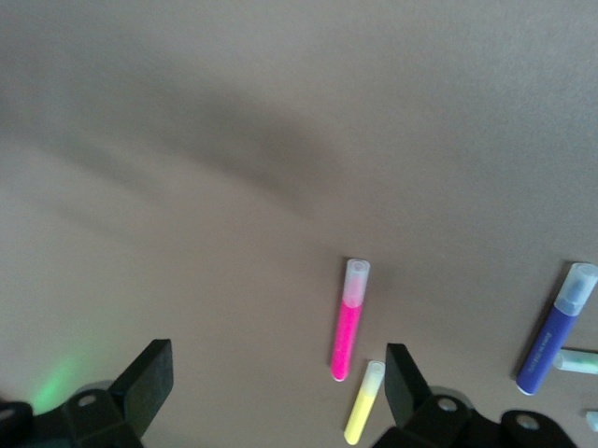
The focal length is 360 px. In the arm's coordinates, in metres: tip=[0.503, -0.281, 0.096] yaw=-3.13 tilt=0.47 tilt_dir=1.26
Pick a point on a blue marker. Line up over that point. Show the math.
Blue marker: pixel (582, 277)
Where the gripper would land: (310, 240)
Gap right in the image ~ 0.176 m
Gap up in the image ~ -0.010 m
Image right, in the arm's axes = (cos(yaw), sin(yaw)) = (cos(-3.13), sin(-3.13)) = (-1.000, -0.012)
Image up, in the arm's axes = (-sin(yaw), cos(yaw)) = (0.012, -1.000)
Move = gap right * image right + gap up * image up = 0.176 * (-1.000, -0.012) + (-0.010) * (0.012, -1.000) = (-0.176, 0.008) m
Target = tip + move = (0.503, -0.281) + (-0.176, 0.008) = (0.327, -0.273) m
Distance to move = sqrt((-0.176)**2 + 0.008**2) = 0.176 m
Lined up to begin with (within 0.02 m)? 0.176 >= 0.02, so no
